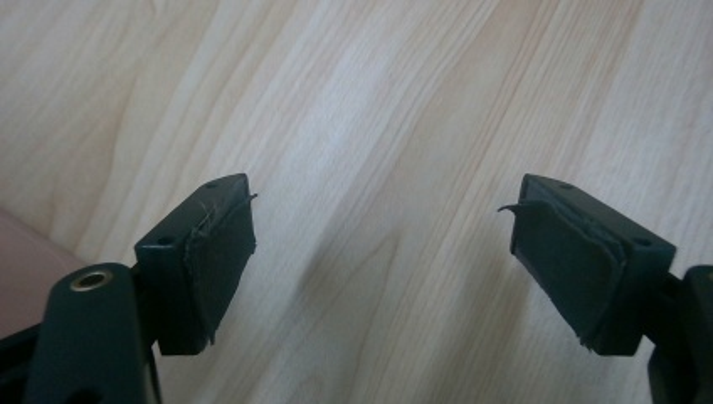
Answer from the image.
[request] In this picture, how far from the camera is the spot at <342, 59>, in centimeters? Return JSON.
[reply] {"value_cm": 14.5}
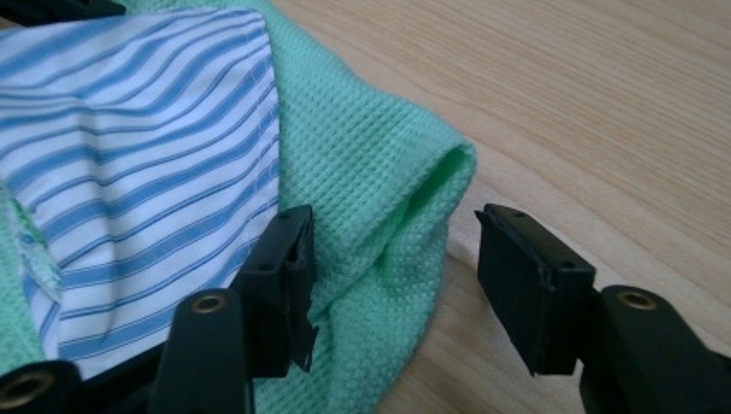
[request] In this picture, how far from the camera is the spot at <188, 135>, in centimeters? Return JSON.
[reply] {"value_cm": 11.8}
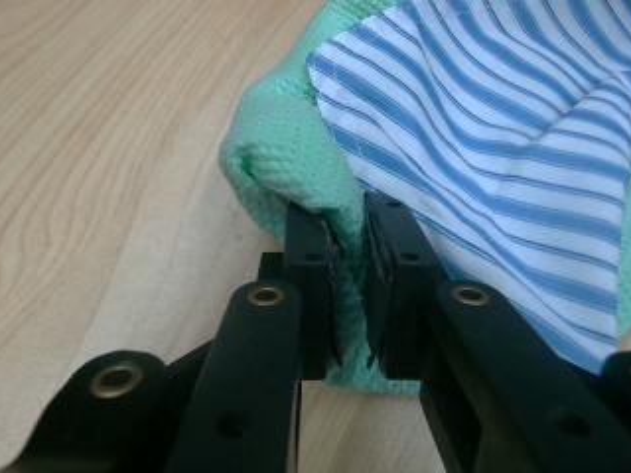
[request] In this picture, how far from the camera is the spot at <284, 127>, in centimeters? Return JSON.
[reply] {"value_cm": 9.7}
